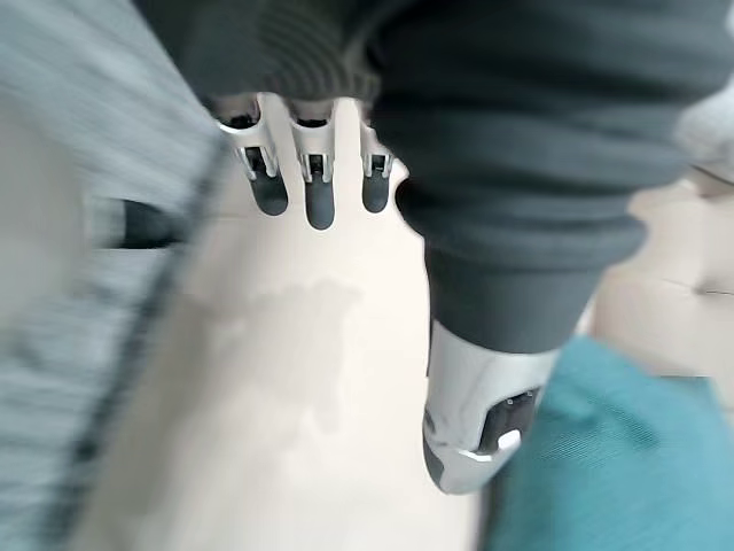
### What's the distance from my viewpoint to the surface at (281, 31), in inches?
Close to 2.4 inches.

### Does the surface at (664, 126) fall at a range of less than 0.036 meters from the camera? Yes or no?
No

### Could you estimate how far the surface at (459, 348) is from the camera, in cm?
I'd say 7.3 centimeters.

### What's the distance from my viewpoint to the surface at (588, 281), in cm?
I'd say 6.3 centimeters.

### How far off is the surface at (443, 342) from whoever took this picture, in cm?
It's about 7.6 centimeters away.

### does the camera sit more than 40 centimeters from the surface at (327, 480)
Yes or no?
No

